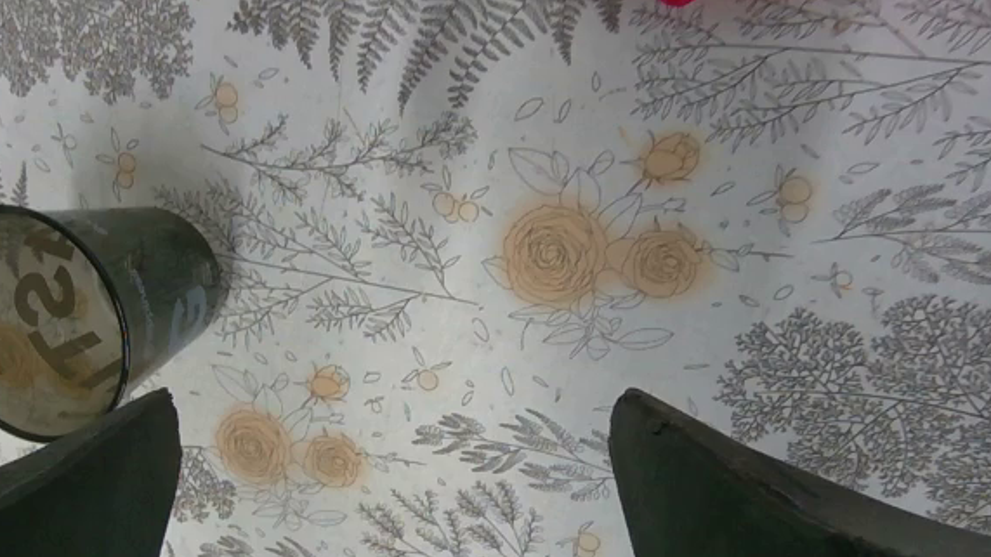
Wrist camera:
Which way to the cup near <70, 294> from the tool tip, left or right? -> Left
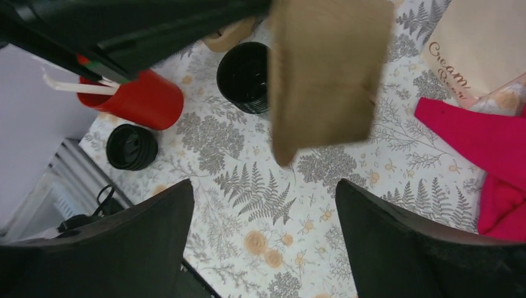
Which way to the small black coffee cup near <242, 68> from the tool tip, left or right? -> Left
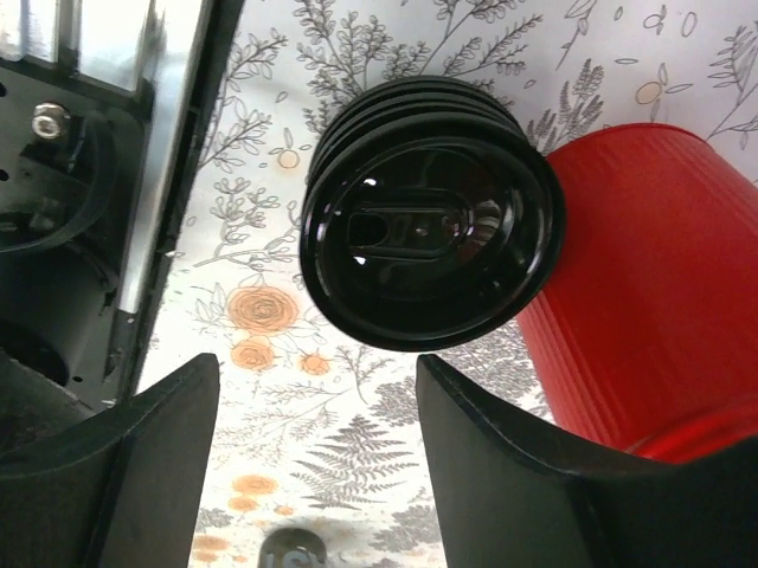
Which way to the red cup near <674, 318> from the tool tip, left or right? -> Right
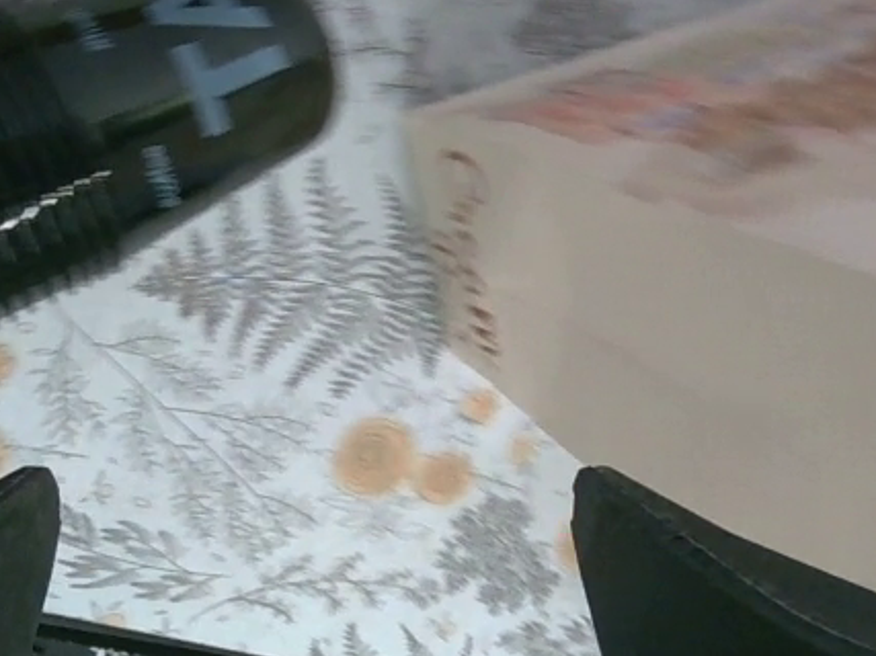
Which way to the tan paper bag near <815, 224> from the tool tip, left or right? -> Right
